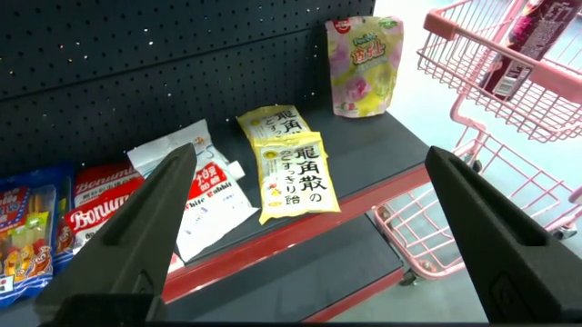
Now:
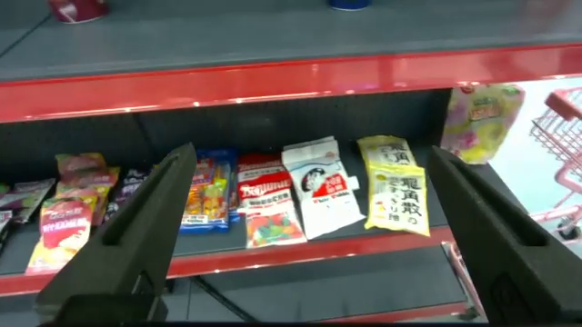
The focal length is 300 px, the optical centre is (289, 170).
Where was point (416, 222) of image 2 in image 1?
[321, 198]
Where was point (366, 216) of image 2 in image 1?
[259, 208]
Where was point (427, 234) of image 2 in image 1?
[337, 209]
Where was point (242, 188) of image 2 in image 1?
[73, 217]
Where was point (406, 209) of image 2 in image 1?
[305, 185]
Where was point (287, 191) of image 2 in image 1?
hidden
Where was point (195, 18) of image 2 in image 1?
out of view
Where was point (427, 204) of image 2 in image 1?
[330, 173]
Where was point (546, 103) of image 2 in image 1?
[425, 27]
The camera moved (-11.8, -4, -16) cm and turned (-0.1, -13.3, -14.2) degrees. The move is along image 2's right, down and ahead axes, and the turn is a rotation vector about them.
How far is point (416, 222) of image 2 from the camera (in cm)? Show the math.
In image 1: (321, 198)
Lens distortion: small
Without the rotation = (321, 198) rotated by (0.1, 13.3, 14.2) degrees = (385, 215)
Shift in x = 385 - 416 = -31 px
Pixels from centre = 385 - 289 = 96 px
Depth = (focal length * move right - pixels from centre * move ahead) / shift = (300 * (-11.8) - 96 * (-16)) / (-31) = (-3540 - (-1536)) / (-31) = -2004 / (-31) = 64.6 cm
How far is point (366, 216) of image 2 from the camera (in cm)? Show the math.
In image 1: (259, 208)
Lens distortion: small
Without the rotation = (259, 208) rotated by (0.1, 13.3, 14.2) degrees = (320, 208)
Shift in x = 320 - 366 = -46 px
Pixels from centre = 320 - 289 = 31 px
Depth = (focal length * move right - pixels from centre * move ahead) / shift = (300 * (-11.8) - 31 * (-16)) / (-46) = (-3540 - (-496)) / (-46) = -3044 / (-46) = 66.2 cm
